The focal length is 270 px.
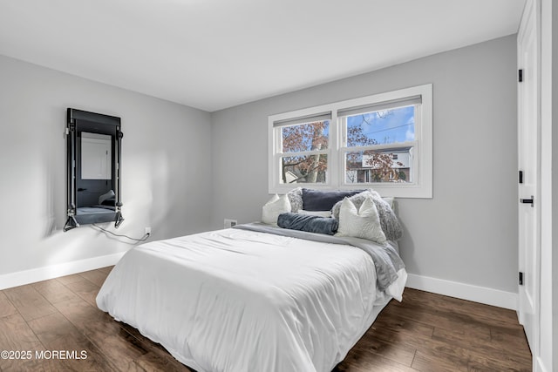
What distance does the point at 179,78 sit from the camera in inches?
135

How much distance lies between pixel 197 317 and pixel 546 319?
173 centimetres

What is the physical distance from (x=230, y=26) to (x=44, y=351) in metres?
2.70

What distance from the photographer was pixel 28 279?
297 centimetres

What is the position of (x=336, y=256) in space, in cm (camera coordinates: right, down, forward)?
(40, 49, 191)

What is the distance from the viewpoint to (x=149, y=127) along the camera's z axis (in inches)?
160

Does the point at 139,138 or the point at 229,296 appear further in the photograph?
the point at 139,138

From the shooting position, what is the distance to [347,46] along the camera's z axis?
8.54 feet

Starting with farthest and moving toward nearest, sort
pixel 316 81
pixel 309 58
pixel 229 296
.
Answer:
pixel 316 81 > pixel 309 58 > pixel 229 296

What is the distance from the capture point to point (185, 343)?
1521 mm

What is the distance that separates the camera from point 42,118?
10.1 ft

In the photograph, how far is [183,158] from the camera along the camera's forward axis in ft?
14.9

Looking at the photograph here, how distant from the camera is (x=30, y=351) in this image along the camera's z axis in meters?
1.76

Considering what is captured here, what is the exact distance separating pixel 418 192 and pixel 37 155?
4.14m

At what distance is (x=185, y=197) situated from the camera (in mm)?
4590

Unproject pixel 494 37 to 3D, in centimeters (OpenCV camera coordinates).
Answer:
(193, -132, 245)

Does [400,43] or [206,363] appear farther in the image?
[400,43]

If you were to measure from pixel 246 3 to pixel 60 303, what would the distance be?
2.99 metres

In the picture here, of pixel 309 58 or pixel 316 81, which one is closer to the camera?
pixel 309 58

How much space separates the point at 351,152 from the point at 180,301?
100 inches

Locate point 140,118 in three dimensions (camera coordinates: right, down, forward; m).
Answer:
(-2.01, -0.99, 3.97)

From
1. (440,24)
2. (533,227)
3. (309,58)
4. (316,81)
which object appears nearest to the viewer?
(533,227)

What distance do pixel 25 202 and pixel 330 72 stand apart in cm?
368
